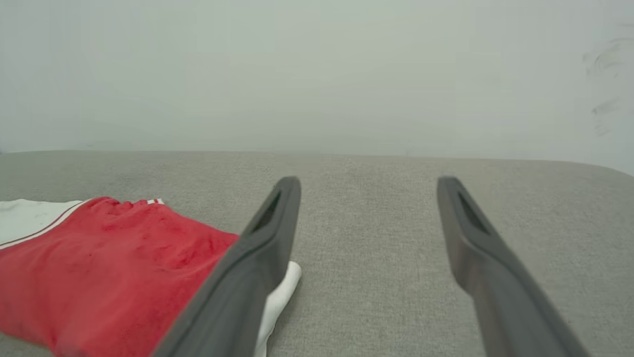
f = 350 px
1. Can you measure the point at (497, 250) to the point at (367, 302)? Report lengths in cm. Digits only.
22
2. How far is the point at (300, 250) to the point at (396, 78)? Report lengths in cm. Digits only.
42
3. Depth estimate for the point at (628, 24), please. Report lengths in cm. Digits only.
48
